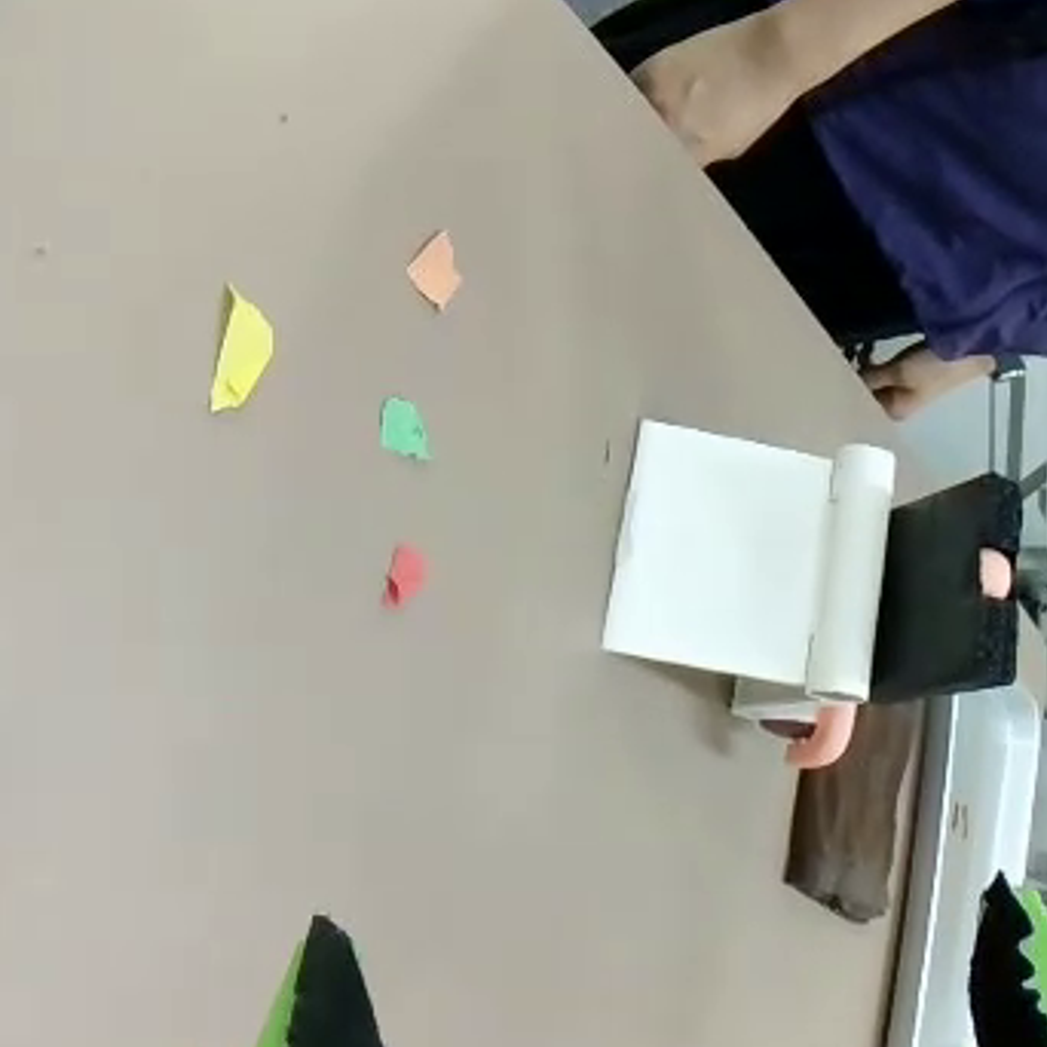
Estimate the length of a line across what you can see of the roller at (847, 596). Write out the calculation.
True size ~ 11.0 cm
Edge pixels: (834, 701), (866, 445)
Apparent size = sqrt((866 - 834)**2 + (701 - 445)**2) = 258 px
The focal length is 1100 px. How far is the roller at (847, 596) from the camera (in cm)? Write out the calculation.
Depth = focal length * true size / apparent size = 1100 * 11.0 / 258 = 46.9 cm
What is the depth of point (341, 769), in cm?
33.4
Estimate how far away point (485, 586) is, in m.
0.388
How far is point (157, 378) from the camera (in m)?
0.272
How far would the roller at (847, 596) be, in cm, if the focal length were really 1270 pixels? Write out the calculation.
Depth = focal length * true size / apparent size = 1270 * 11.0 / 258 = 54.1 cm
